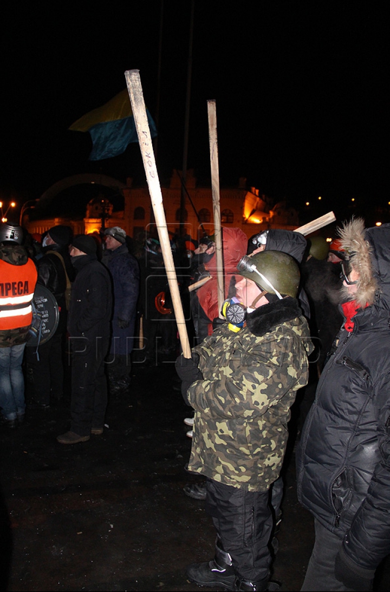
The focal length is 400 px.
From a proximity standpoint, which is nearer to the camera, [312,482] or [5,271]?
[312,482]

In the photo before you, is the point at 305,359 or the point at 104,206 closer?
the point at 305,359

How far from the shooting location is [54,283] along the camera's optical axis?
5.63 metres

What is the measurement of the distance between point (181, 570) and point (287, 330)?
1969 mm

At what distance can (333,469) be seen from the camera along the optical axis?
1937mm

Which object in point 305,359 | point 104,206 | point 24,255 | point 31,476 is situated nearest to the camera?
point 305,359

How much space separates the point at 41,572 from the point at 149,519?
0.93m

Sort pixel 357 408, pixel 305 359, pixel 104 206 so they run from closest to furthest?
1. pixel 357 408
2. pixel 305 359
3. pixel 104 206

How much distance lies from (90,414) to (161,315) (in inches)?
161

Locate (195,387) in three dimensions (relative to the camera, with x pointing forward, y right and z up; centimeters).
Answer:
(239, 0, -55)

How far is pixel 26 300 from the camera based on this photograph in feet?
15.8

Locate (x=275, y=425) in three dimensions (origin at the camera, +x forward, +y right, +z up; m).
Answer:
(2.40, 0.48, -0.78)

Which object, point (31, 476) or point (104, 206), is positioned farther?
point (104, 206)

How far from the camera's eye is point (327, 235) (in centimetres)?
4947

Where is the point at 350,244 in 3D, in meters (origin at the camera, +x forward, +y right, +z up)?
(2.12, 0.83, 0.27)

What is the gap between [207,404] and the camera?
90.6 inches

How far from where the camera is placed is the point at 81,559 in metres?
2.87

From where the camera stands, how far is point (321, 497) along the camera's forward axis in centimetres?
199

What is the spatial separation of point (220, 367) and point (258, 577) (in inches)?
52.9

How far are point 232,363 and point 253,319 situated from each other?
0.28m

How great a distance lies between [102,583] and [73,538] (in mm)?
535

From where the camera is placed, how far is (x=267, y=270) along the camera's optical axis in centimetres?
227

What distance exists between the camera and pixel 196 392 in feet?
7.75
